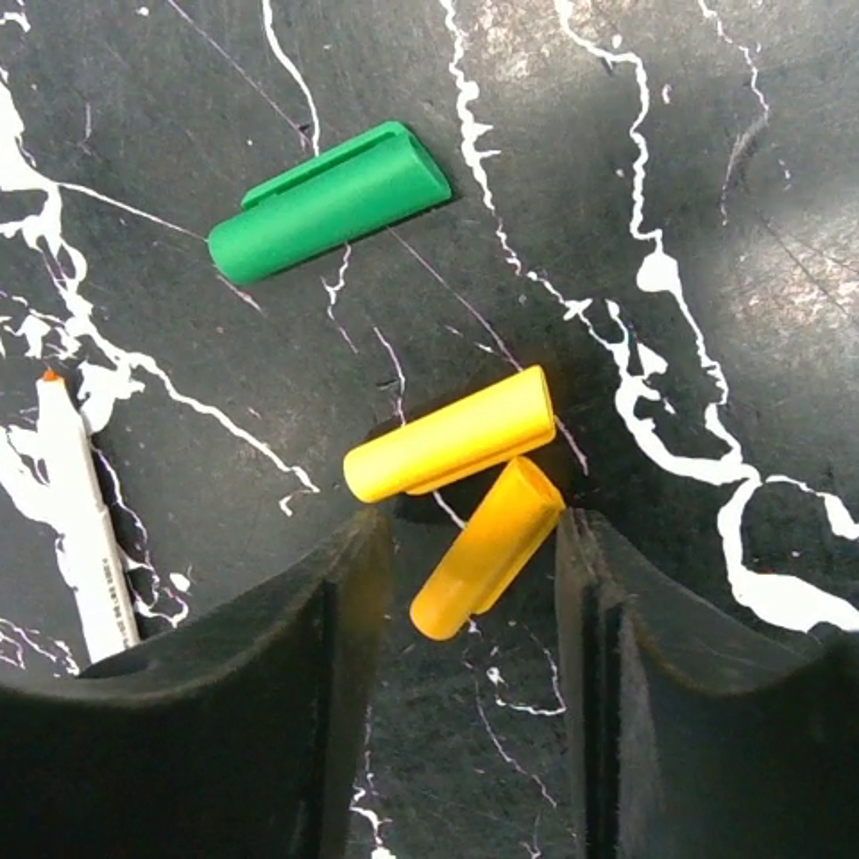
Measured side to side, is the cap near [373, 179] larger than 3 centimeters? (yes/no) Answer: no
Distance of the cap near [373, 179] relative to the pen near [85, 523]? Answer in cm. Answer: 9.8 centimeters
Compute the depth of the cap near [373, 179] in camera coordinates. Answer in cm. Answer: 12.1 centimeters
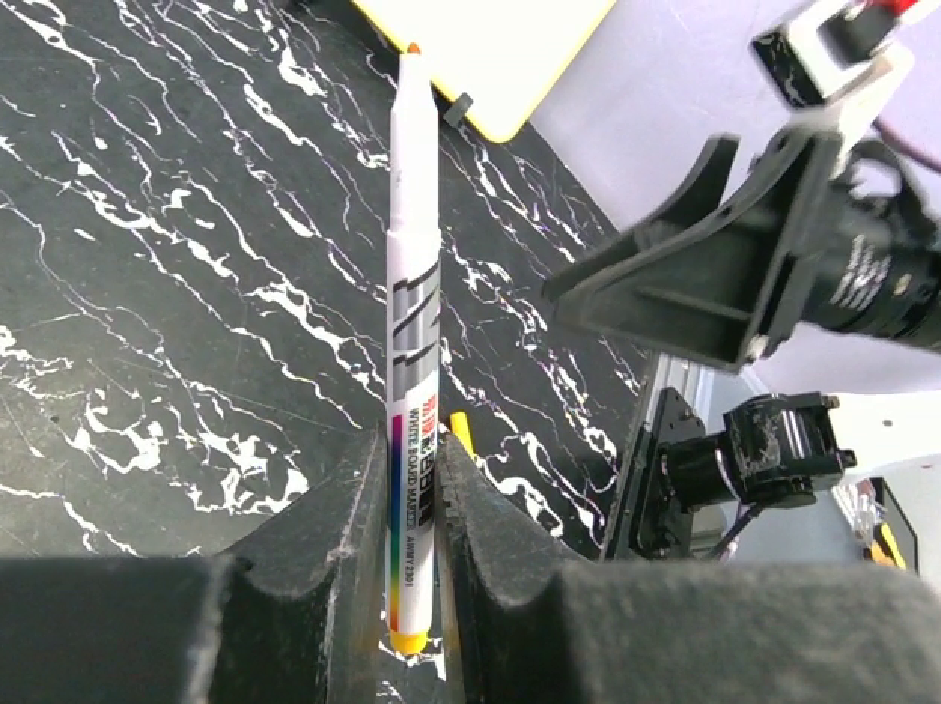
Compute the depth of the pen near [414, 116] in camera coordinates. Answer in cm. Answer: 10.8 centimeters
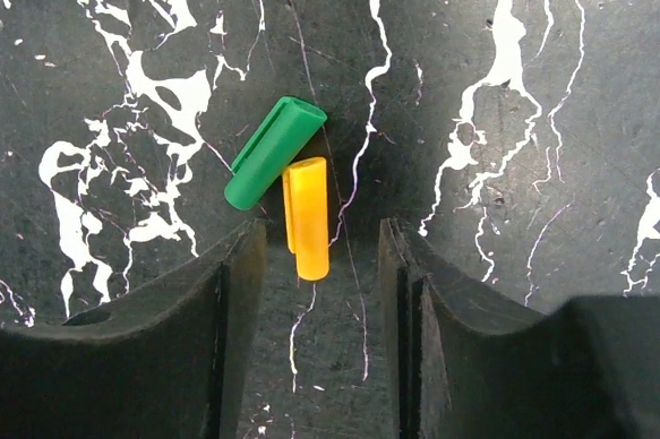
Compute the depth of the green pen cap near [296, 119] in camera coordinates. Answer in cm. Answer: 14.4 centimeters
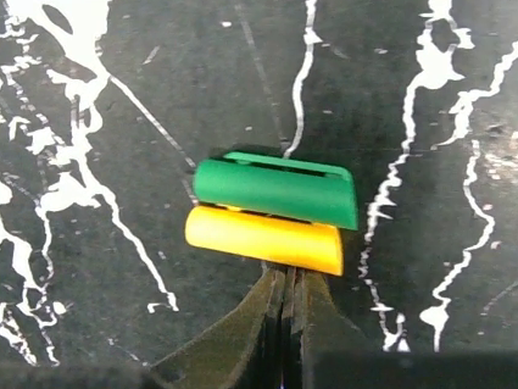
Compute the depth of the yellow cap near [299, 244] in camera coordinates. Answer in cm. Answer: 13.2 centimeters
